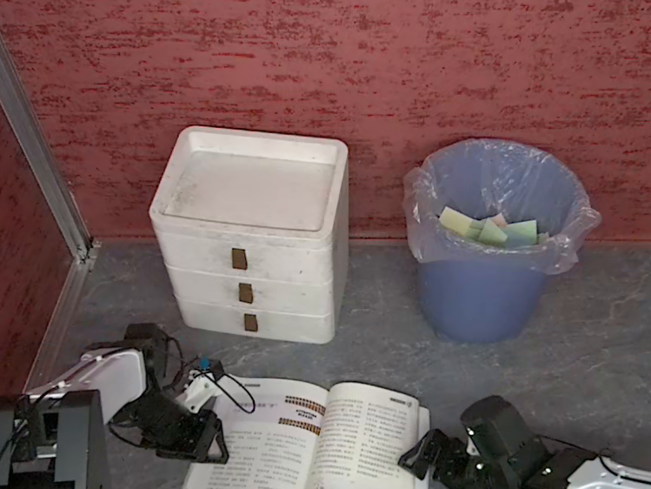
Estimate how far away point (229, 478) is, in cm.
91.7
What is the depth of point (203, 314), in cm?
105.6
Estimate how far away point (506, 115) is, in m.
1.047
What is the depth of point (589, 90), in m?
1.010
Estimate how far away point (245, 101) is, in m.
1.027
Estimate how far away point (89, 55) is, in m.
0.972
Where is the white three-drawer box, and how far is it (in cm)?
(252, 230), 90.4 cm
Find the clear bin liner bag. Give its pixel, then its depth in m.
(469, 178), 1.006 m
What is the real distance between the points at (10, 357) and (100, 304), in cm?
17.2
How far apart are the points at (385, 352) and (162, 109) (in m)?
0.551
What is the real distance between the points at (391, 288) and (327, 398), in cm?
27.4
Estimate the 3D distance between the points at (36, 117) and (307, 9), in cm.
49.7
